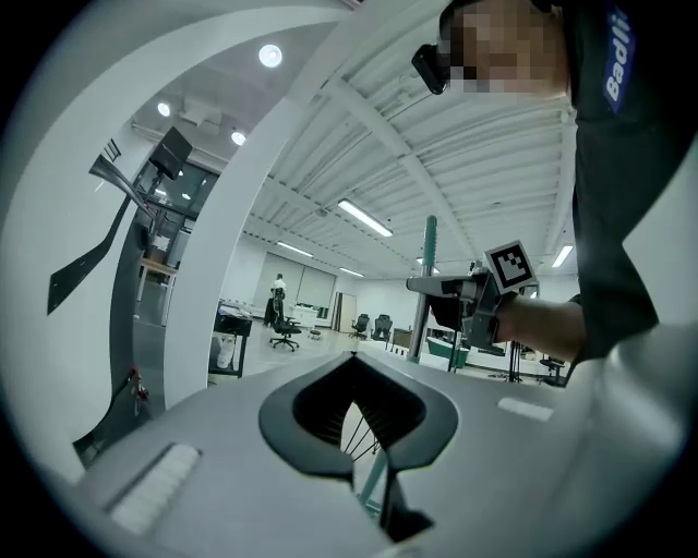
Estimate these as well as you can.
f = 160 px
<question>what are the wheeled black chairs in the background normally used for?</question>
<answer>they're for sitting on, usually while working at a desk.</answer>
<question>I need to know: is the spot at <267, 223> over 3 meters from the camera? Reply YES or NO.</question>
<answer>YES</answer>
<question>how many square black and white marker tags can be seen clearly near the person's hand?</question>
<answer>just one</answer>
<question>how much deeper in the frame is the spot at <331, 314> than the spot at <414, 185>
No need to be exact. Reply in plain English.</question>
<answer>I'd say 3.7 meters.</answer>
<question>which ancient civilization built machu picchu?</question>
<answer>the inca</answer>
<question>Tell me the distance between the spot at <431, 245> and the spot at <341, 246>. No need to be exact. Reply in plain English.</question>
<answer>The distance is about 4.6 meters.</answer>
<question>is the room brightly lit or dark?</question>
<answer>brightly lit</answer>
